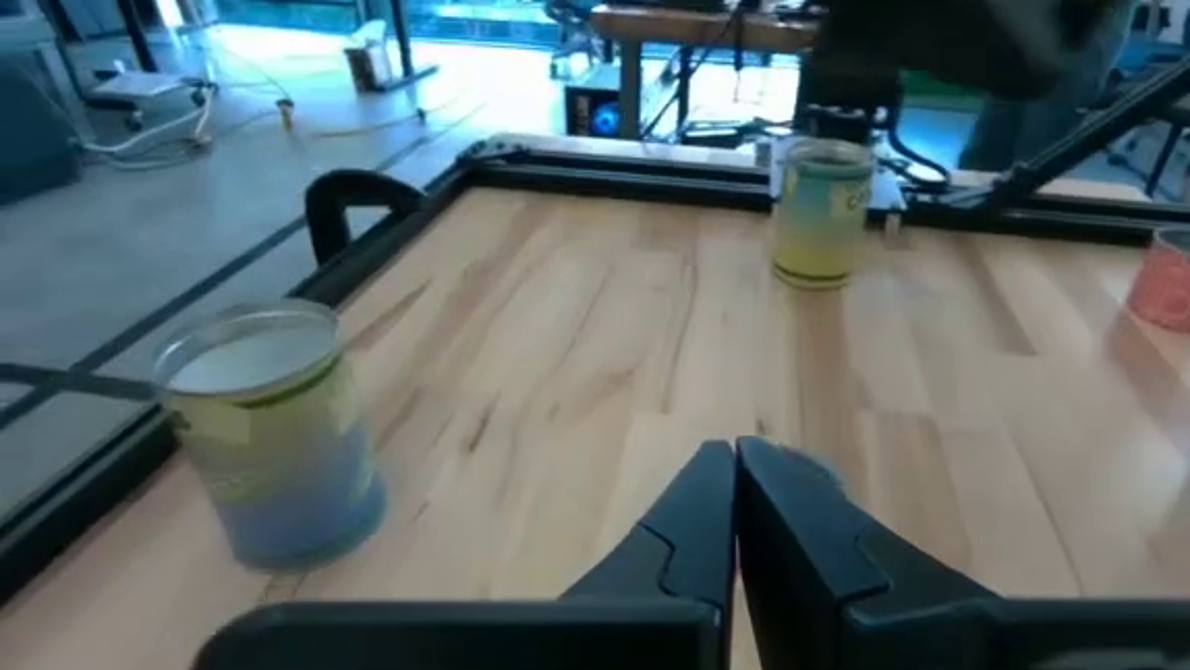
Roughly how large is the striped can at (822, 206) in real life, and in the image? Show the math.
Real span ≈ 11.2 cm
Opposite edges: (821, 287), (824, 140)
Span in the image = √((824 − 821)² + (287 − 140)²) = 147 px
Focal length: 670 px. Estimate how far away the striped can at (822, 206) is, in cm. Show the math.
Depth = focal length × real span ÷ span in the image = 670 × 11.2 ÷ 147 = 51.0 cm
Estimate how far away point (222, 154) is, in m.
3.079
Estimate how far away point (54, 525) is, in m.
0.290
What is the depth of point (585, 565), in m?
0.301
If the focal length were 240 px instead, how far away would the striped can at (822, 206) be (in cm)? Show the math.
Depth = focal length × real span ÷ span in the image = 240 × 11.2 ÷ 147 = 18.3 cm
